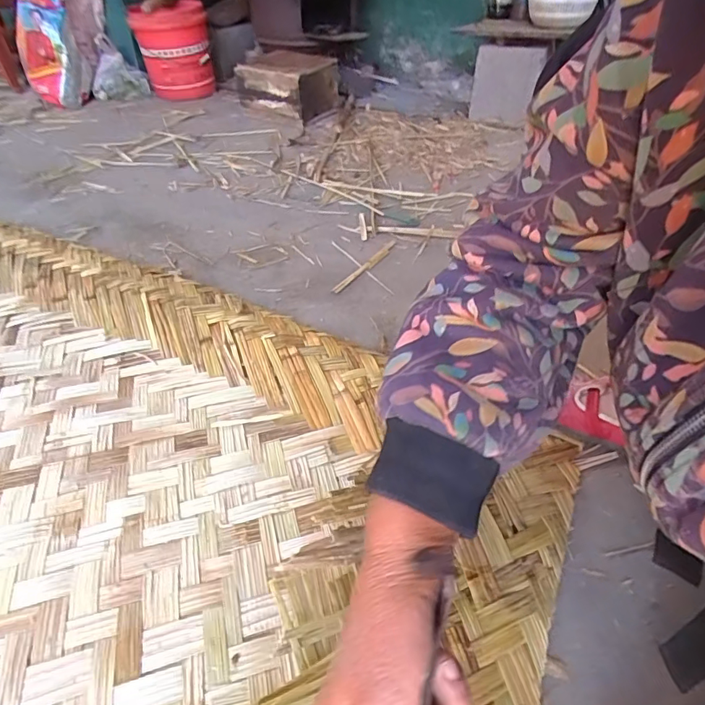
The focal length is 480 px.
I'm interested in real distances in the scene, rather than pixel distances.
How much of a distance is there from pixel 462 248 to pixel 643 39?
0.429ft

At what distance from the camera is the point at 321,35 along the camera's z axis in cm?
139.2

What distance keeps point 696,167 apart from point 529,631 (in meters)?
0.365

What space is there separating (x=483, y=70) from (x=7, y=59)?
1632mm

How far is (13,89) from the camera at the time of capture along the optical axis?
176.8cm

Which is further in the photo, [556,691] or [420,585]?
[556,691]

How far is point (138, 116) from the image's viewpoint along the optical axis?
60.08 inches

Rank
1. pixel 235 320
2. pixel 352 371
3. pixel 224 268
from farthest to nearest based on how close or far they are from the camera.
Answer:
1. pixel 224 268
2. pixel 235 320
3. pixel 352 371

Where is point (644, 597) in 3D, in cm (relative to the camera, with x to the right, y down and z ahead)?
(26.6, 22.3, 43.6)

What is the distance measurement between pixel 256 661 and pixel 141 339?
0.465 m

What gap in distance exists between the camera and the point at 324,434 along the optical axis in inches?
22.59

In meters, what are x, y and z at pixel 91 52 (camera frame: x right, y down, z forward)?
(-0.860, -0.989, 1.581)

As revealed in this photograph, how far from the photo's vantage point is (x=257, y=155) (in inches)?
49.40

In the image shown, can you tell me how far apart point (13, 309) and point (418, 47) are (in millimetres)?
1434

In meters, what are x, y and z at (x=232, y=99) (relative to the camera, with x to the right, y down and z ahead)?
(-0.397, -0.837, 1.583)

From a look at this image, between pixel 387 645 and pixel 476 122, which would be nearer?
pixel 387 645

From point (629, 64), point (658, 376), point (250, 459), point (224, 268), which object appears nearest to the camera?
point (629, 64)

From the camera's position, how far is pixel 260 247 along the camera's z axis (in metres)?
0.927

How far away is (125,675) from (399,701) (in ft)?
0.982

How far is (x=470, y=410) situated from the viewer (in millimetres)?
258

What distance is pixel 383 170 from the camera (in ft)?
3.826

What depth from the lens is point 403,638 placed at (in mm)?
215

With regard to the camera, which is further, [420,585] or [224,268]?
[224,268]
